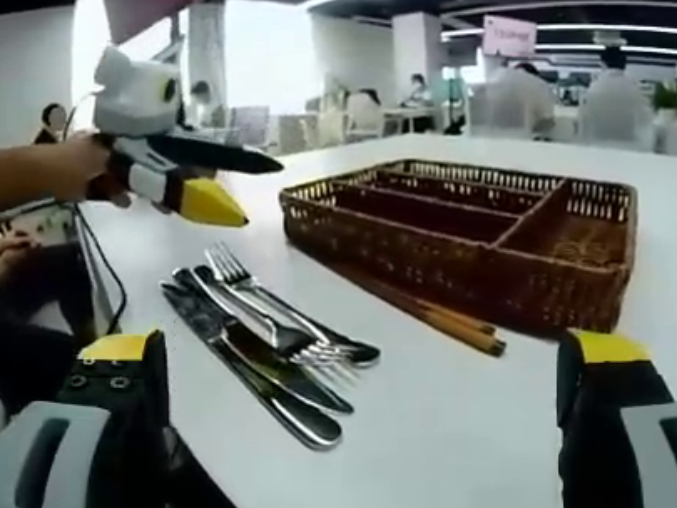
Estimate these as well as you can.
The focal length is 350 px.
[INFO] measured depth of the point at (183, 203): 23.4 cm
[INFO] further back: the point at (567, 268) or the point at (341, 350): The point at (341, 350)
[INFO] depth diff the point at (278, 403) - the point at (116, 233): -25.9 cm
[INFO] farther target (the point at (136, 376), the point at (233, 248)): The point at (233, 248)
